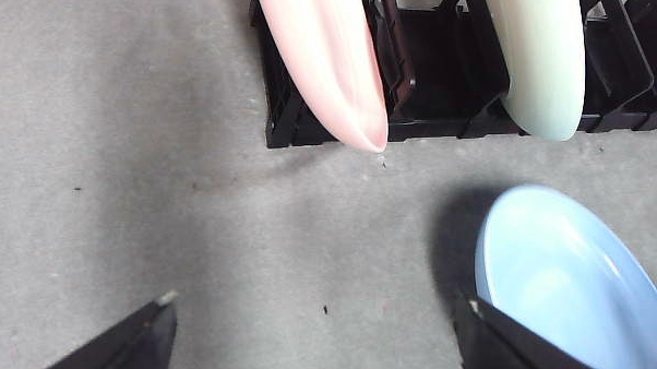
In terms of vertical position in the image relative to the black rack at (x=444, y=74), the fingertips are further down.
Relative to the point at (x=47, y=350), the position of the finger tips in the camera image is higher.
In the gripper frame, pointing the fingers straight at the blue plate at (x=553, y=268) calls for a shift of 18.6 centimeters to the right and 12.6 centimeters down.
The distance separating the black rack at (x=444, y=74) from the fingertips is 33.3 centimeters.
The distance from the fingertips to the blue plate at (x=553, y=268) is 33.0 centimeters.
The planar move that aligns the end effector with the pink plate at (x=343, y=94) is 1.3 centimeters to the right and 2.5 centimeters up.
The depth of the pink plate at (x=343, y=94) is 26.5 centimeters.
